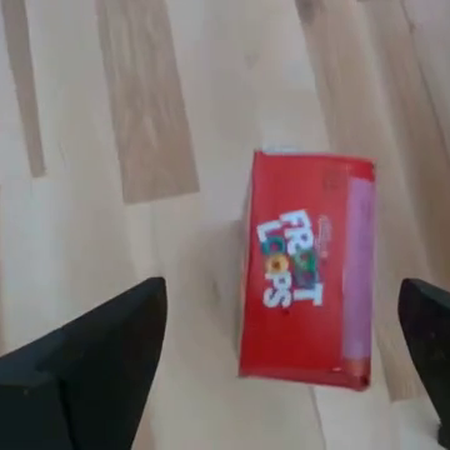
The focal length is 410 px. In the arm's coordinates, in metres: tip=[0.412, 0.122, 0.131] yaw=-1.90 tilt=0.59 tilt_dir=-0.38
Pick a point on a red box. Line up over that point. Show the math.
Red box: pixel (308, 276)
Where the gripper would land: (283, 297)
Offset right in the image ≈ 0.008 m
Offset up in the image ≈ 0.006 m
Image right, in the arm's axes = (cos(yaw), sin(yaw)) = (cos(-1.90), sin(-1.90)) = (-0.323, -0.946)
Image up, in the arm's axes = (-sin(yaw), cos(yaw)) = (0.946, -0.323)
Move = offset right × image right + offset up × image up = 0.008 × (-0.323, -0.946) + 0.006 × (0.946, -0.323) = (0.003, -0.010) m
New position = tip + move = (0.412, 0.122) + (0.003, -0.010) = (0.415, 0.112) m
Distance to move = √(0.003² + (-0.010)²) = 0.010 m
Lined up to begin with (within 0.02 m)? 0.010 < 0.02, so yes
